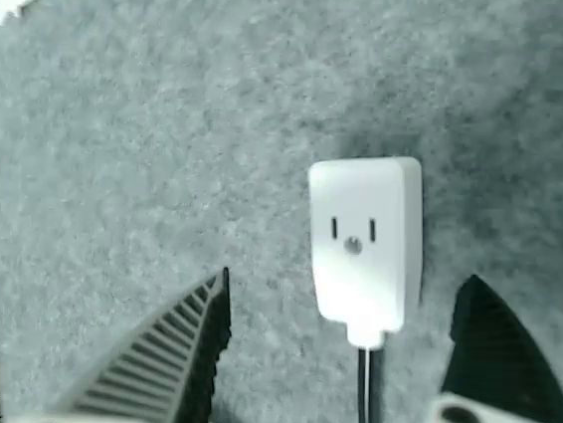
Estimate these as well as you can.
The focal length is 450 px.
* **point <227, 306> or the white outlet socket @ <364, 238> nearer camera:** point <227, 306>
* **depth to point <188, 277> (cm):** 20.6
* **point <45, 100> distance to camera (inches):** 10.6
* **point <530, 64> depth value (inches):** 5.0
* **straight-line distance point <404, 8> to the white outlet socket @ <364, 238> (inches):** 3.1
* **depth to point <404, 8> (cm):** 14.8
